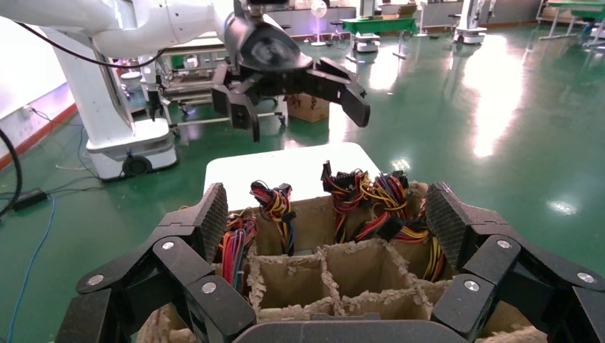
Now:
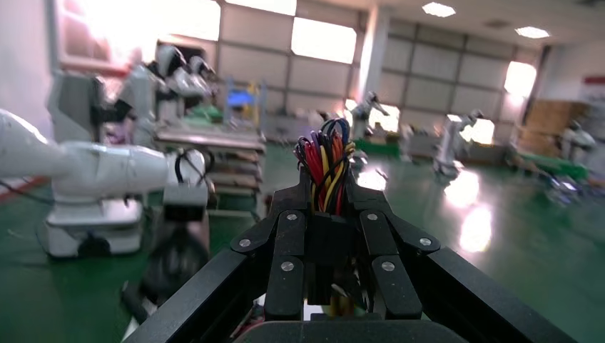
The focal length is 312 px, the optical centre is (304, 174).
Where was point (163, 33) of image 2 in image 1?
out of view
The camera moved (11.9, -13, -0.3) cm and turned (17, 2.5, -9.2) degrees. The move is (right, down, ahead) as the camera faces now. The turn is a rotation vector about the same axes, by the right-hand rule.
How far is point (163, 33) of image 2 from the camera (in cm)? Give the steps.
In image 1: out of view, so can't triangulate
Depth by eye ≈ 515.2 cm
